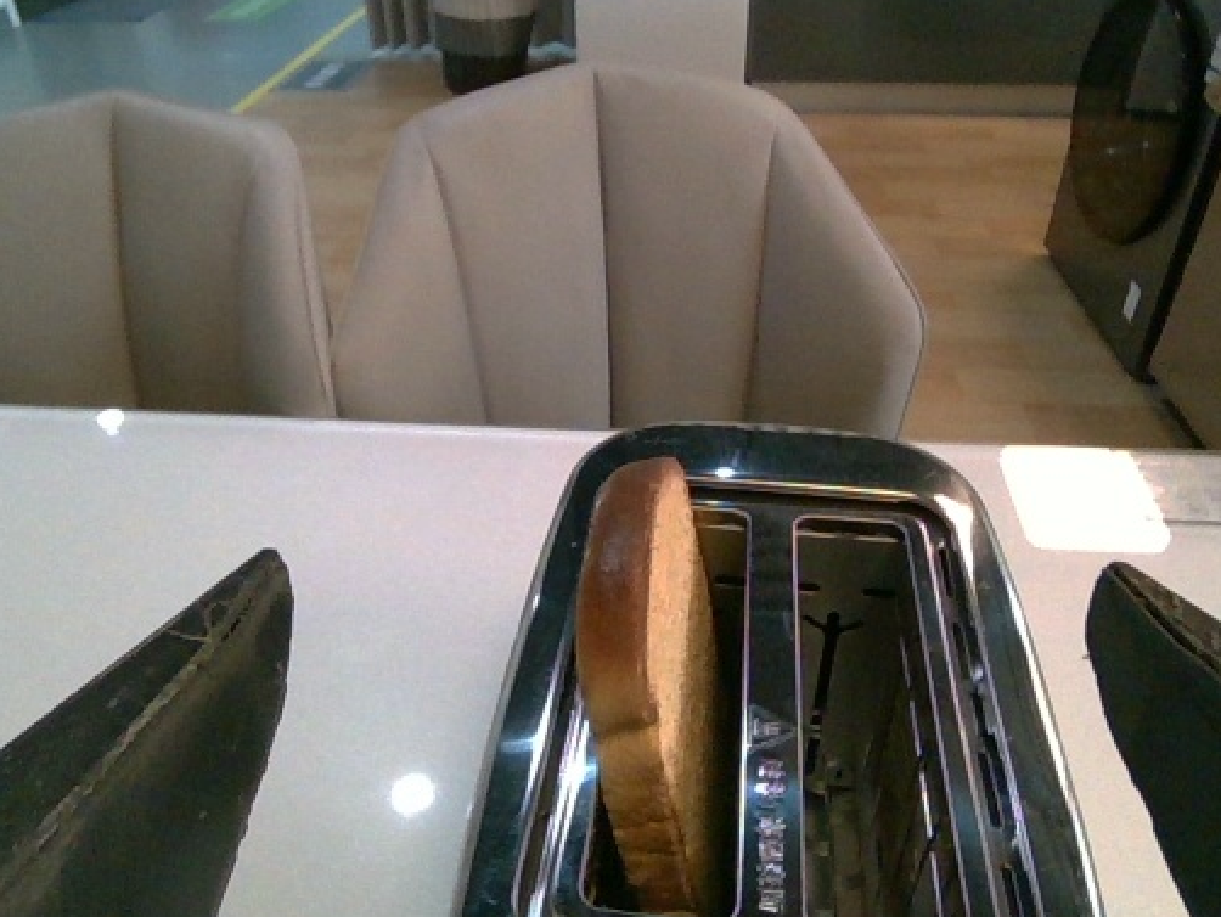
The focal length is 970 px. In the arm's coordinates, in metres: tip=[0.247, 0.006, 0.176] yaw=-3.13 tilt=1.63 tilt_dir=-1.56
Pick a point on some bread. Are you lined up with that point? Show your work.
Bread: pixel (655, 682)
Where the gripper would land if lowered vertically: below the picture
Gap right in the picture ≈ 0.001 m
Gap up in the picture ≈ 0.102 m
Picture right, in the arm's axes = (cos(yaw), sin(yaw)) = (cos(-3.13), sin(-3.13)) = (-1.000, -0.012)
Picture up, in the arm's axes = (-sin(yaw), cos(yaw)) = (0.012, -1.000)
Move = gap right × picture right + gap up × picture up = 0.001 × (-1.000, -0.012) + 0.102 × (0.012, -1.000) = (0.000, -0.102) m
New position = tip + move = (0.247, 0.006) + (0.000, -0.102) = (0.247, -0.096) m
Distance to move = √(0.000² + (-0.102)²) = 0.102 m
Lined up (within 0.02 m)? 0.102 ≥ 0.02, so no
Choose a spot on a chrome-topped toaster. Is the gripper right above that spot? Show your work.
Chrome-topped toaster: pixel (524, 755)
Where the gripper would land if lowered vertically: below the picture
Gap right in the picture ≈ -0.034 m
Gap up in the picture ≈ 0.103 m
Picture right, in the arm's axes = (cos(yaw), sin(yaw)) = (cos(-3.13), sin(-3.13)) = (-1.000, -0.012)
Picture up, in the arm's axes = (-sin(yaw), cos(yaw)) = (0.012, -1.000)
Move = gap right × picture right + gap up × picture up = -0.034 × (-1.000, -0.012) + 0.103 × (0.012, -1.000) = (0.035, -0.103) m
New position = tip + move = (0.247, 0.006) + (0.035, -0.103) = (0.282, -0.097) m
Distance to move = √(0.035² + (-0.103)²) = 0.109 m
Lined up (within 0.02 m)? 0.109 ≥ 0.02, so no
